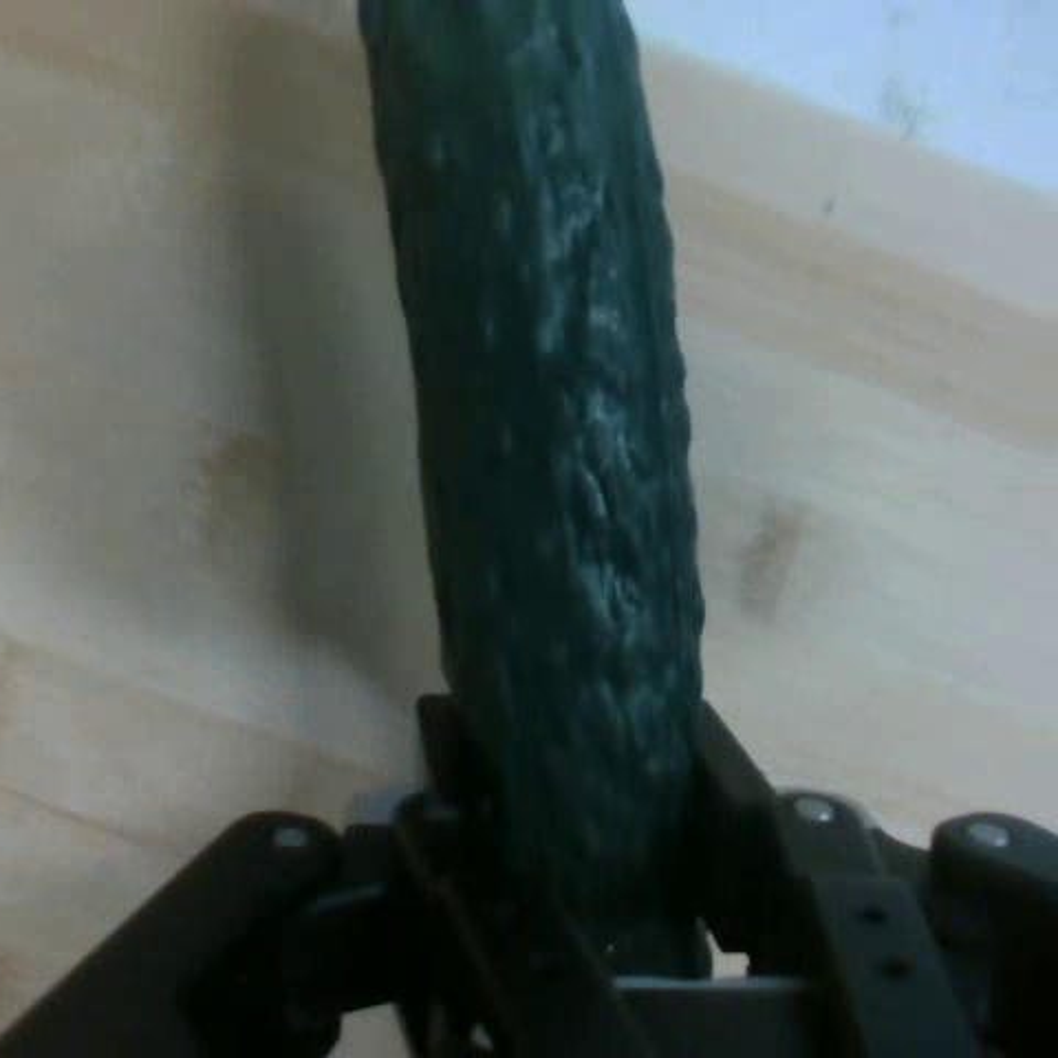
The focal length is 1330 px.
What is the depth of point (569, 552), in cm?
14.1
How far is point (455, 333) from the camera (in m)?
0.144
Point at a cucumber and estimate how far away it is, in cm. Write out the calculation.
Pixel: (516, 155)
Endpoints: (424, 499), (686, 465)
Span in the image = √((686 − 424)² + (499 − 465)²) = 264 px
True span ≈ 2.9 cm
Depth = focal length × true span / span in the image = 1330 × 2.9 / 264 = 14.6 cm
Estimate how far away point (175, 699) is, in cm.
22.5
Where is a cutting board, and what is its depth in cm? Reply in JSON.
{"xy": [36, 567], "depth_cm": 22.4}
